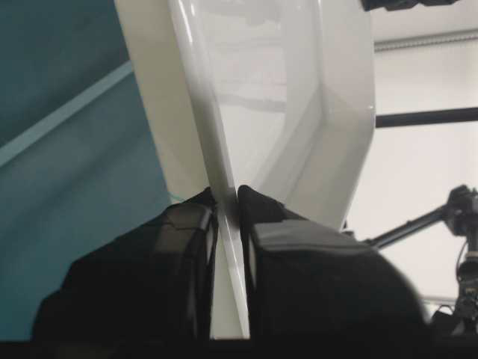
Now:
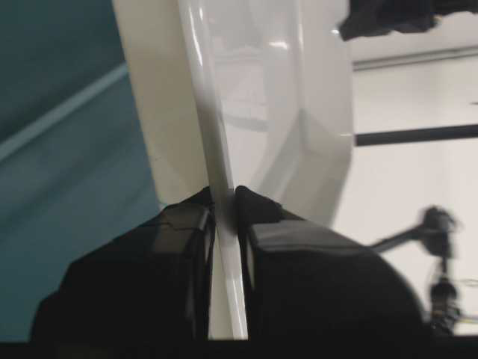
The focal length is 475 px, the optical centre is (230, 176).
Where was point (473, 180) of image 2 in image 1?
out of view
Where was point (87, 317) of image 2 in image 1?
on the gripper
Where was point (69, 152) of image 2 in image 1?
[112, 128]
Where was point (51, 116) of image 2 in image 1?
[94, 89]
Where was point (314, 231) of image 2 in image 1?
on the gripper
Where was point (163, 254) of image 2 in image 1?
on the gripper
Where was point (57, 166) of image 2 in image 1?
[100, 142]
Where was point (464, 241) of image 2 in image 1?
out of view
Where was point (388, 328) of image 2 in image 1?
on the gripper
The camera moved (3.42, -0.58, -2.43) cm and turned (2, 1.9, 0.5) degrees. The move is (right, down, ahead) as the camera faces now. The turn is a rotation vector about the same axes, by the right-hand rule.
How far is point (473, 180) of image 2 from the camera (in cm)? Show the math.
Same point in image 1: out of view, so can't triangulate
Depth by eye ≈ 151.2 cm
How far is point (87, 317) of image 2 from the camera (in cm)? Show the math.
Same point in image 1: it moves with the camera, so can't triangulate
Depth by eye ≈ 7.5 cm
